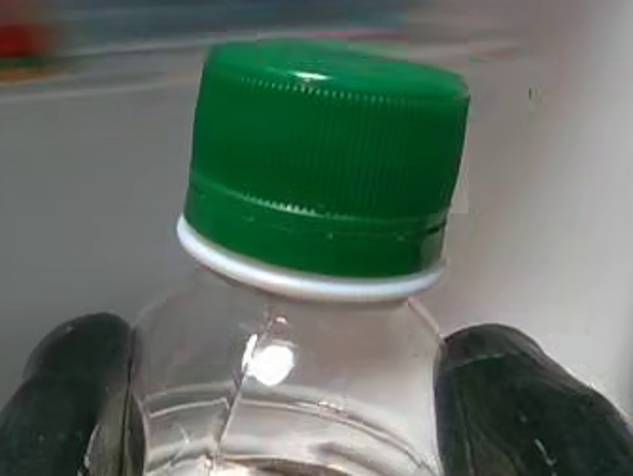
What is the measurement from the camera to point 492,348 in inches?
3.51

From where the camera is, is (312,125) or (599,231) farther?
(599,231)

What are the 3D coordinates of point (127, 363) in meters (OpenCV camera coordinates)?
(-0.022, 0.015, 0.089)

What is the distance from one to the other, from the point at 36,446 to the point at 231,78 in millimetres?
38

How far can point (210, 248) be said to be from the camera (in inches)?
3.22

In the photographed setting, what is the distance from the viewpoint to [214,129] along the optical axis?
7.8 centimetres

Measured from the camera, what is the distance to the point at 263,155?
0.247 feet

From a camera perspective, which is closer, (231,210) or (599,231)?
(231,210)

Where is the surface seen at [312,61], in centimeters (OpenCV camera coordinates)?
(-0.1, -1.7, 7.4)

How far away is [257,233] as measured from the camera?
78 mm

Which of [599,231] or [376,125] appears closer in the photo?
[376,125]

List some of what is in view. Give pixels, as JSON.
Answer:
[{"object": "green-capped bottle", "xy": [293, 390]}]

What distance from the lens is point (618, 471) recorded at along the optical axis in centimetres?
6.6

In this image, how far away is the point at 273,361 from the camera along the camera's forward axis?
3.44 inches

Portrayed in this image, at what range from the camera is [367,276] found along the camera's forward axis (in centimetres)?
8.0

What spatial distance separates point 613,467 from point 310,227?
0.03m

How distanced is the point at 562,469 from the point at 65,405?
0.148ft

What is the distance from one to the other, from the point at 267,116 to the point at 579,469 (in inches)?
1.64
